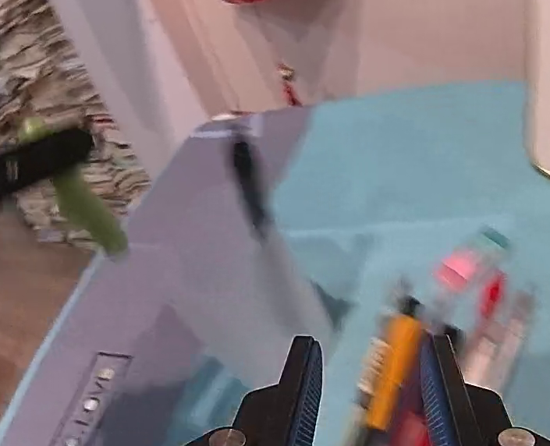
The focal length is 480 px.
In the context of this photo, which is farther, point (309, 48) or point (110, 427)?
point (309, 48)

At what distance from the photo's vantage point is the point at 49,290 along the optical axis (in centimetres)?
150.6

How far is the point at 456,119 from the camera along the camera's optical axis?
0.38m

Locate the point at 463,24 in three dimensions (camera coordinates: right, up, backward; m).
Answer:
(0.238, 0.264, -0.557)

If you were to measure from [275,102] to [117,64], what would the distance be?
290 millimetres

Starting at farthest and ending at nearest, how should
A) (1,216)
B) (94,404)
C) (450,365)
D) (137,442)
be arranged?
(1,216)
(94,404)
(137,442)
(450,365)

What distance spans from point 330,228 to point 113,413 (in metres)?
0.20

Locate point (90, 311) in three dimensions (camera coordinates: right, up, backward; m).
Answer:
(-0.161, -0.074, -0.390)

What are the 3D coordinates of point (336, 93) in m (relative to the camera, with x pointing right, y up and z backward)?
(0.091, 0.201, -0.722)

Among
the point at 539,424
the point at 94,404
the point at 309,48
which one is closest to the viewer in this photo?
the point at 539,424

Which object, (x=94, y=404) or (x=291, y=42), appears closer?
(x=94, y=404)

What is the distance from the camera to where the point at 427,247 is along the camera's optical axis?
29.3 centimetres

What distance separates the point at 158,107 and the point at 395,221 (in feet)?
1.98

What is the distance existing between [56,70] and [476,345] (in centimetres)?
106.6

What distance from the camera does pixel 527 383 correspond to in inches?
7.86

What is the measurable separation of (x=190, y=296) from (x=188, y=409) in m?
0.11

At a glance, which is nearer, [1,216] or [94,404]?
[94,404]

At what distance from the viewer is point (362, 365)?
0.823 ft

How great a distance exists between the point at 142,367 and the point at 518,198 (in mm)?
281

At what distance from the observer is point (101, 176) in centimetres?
121.3

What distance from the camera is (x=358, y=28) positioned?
627 mm

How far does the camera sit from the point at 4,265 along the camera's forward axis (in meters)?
1.82

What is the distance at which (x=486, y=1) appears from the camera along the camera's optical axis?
0.52 meters
